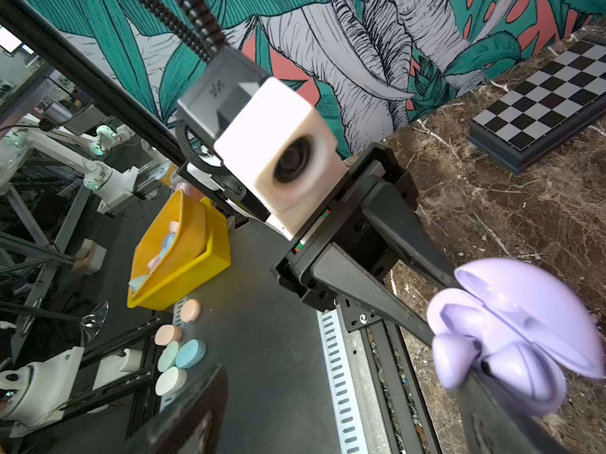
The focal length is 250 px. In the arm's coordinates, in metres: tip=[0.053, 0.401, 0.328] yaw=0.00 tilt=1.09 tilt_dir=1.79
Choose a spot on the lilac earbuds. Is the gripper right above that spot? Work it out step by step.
Lilac earbuds: pixel (517, 369)
Going straight down, the gripper lands at: (432, 405)
Error right in the image ≈ 0.058 m
Error up in the image ≈ 0.001 m
Image right, in the arm's axes = (cos(yaw), sin(yaw)) = (cos(0.00), sin(0.00)) = (1.000, 0.000)
Image up, in the arm's axes = (-sin(yaw), cos(yaw)) = (0.000, 1.000)
Move = error right × image right + error up × image up = 0.058 × (1.000, 0.000) + 0.001 × (0.000, 1.000) = (0.058, 0.001) m
New position = tip + move = (0.053, 0.401) + (0.058, 0.001) = (0.111, 0.402) m
Length of the move = √(0.058² + 0.001²) = 0.058 m
Lined up (within 0.02 m)? 0.058 ≥ 0.02, so no
